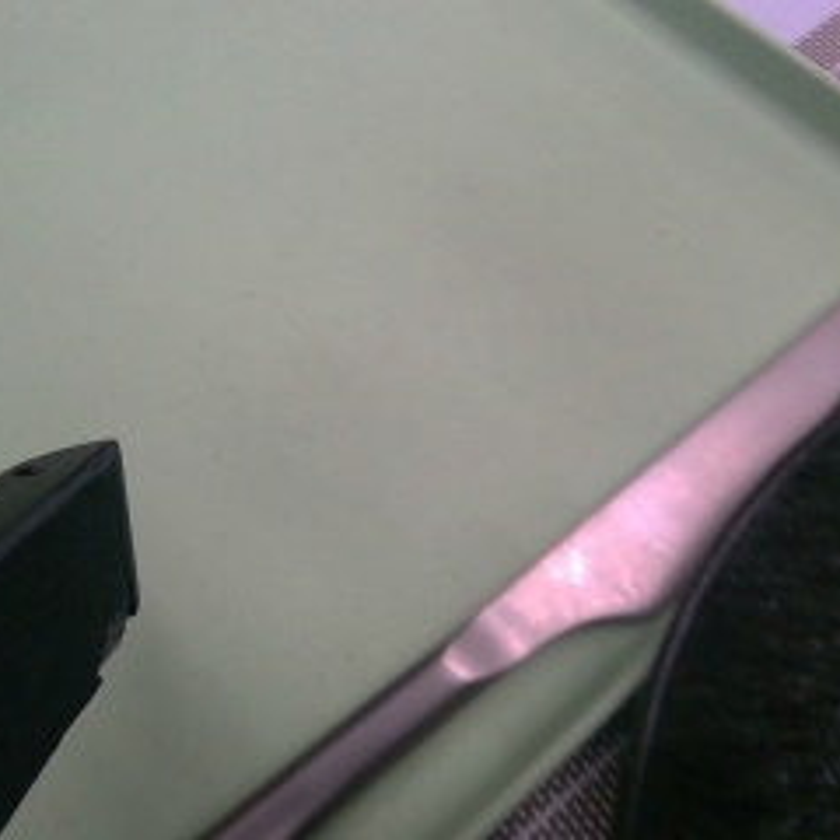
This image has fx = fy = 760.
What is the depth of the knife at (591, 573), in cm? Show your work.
Real span: about 1.8 cm
Edges: (563, 539), (628, 617)
Span in the image = sqrt((628 - 563)^2 + (617 - 539)^2) = 102 px
Depth = focal length * real span / span in the image = 760 * 1.8 / 102 = 13.4 cm
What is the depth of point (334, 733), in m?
0.133
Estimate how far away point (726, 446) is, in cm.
14.8
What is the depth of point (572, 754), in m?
0.134
